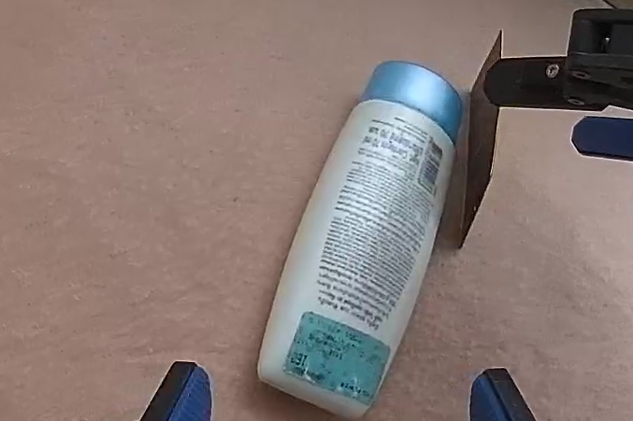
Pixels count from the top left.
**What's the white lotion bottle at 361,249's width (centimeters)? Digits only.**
4.4

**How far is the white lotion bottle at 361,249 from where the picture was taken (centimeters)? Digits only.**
18.0

